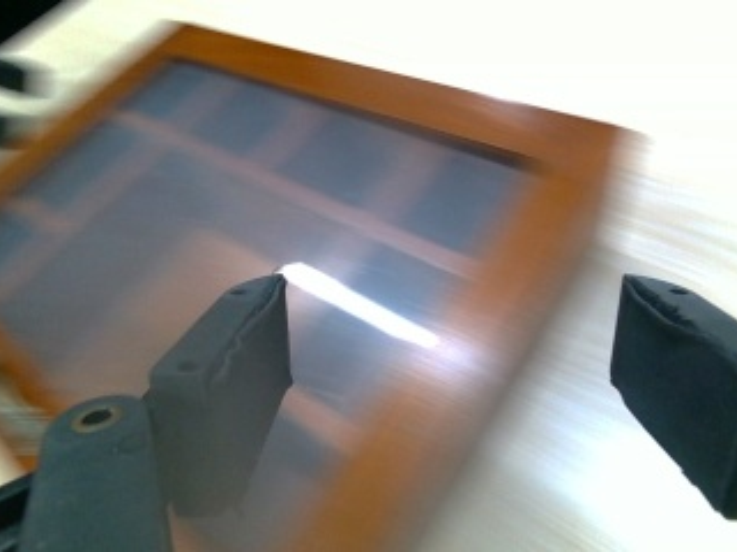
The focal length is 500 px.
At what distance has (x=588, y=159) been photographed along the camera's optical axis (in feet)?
0.636

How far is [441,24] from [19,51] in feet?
1.354

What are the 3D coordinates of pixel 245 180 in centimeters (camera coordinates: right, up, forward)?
(-6.6, 5.2, 27.7)

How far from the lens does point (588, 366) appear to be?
18.6 centimetres

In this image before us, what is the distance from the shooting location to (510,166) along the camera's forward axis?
22.4 cm

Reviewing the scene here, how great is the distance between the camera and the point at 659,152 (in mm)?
230

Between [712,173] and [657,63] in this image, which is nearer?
[712,173]

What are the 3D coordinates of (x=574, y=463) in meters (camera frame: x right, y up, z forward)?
(0.072, -0.066, 0.170)

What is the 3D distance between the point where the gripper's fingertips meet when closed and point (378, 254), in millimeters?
117

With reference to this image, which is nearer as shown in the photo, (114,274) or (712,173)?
(712,173)

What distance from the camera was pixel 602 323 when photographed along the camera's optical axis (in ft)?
0.635

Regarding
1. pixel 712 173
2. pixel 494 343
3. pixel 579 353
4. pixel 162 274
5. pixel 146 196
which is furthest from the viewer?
pixel 146 196

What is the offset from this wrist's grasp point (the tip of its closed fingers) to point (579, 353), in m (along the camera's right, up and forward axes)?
(0.065, -0.024, 0.079)

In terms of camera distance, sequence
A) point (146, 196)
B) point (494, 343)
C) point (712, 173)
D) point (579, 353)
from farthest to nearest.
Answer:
point (146, 196)
point (712, 173)
point (579, 353)
point (494, 343)

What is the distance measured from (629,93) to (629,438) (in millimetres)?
184

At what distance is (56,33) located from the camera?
1.637 feet

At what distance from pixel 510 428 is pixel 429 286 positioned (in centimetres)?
6.5

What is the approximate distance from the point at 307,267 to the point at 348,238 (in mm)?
24

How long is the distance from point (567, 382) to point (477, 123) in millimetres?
119

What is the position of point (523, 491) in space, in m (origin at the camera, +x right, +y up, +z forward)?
(0.054, -0.075, 0.170)

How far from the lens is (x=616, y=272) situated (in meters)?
0.203

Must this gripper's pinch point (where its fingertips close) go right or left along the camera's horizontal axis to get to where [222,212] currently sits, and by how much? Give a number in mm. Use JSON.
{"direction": "left", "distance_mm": 94}

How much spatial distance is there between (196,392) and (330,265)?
0.166 metres

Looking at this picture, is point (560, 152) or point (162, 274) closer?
point (560, 152)

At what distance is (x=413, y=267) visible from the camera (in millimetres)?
217

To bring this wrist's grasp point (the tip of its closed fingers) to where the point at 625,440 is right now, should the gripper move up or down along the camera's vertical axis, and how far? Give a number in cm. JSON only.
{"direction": "down", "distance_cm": 5.2}

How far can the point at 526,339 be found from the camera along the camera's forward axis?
0.199 meters
